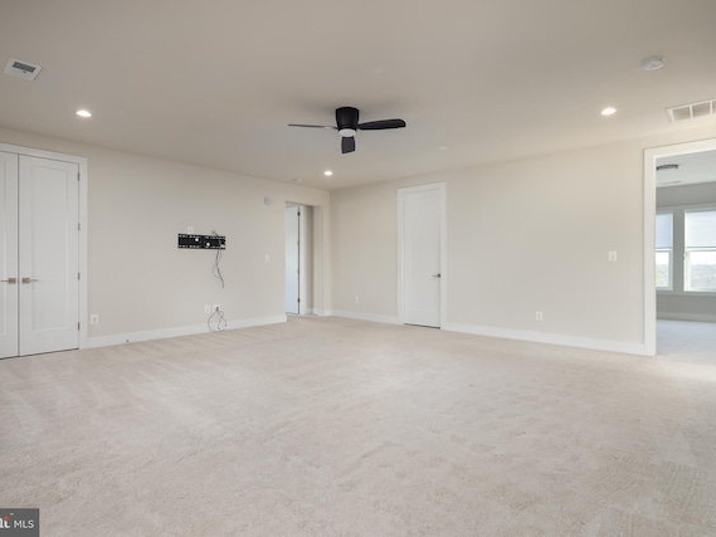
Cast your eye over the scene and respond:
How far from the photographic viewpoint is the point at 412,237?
706 centimetres

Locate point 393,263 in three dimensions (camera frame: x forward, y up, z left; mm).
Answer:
(7294, 94, -651)

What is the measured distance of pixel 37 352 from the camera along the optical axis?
475cm

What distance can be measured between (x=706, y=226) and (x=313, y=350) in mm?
8365

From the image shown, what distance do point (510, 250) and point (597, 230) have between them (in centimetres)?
114

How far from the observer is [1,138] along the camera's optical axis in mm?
4491

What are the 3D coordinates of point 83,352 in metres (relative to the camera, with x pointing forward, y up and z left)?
(4.85, -1.04, 3.39)

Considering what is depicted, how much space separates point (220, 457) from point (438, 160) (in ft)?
16.2

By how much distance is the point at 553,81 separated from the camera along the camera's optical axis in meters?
3.37

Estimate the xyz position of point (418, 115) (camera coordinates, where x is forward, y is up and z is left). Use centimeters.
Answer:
(411, 160, -63)

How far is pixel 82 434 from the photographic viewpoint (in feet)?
8.34

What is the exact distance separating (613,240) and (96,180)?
6.77 meters

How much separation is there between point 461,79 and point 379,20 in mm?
1098

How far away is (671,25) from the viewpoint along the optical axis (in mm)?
2588

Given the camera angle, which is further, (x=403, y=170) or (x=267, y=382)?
(x=403, y=170)

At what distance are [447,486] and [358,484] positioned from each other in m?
0.45

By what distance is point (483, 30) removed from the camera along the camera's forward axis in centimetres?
265

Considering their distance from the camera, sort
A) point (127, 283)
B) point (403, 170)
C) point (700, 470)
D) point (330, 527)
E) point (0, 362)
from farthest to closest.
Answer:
point (403, 170), point (127, 283), point (0, 362), point (700, 470), point (330, 527)

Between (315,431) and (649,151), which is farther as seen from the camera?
(649,151)

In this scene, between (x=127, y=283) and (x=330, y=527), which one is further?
(x=127, y=283)

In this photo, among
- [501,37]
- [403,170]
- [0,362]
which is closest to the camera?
[501,37]

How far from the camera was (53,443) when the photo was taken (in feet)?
7.94

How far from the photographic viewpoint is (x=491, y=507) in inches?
71.5
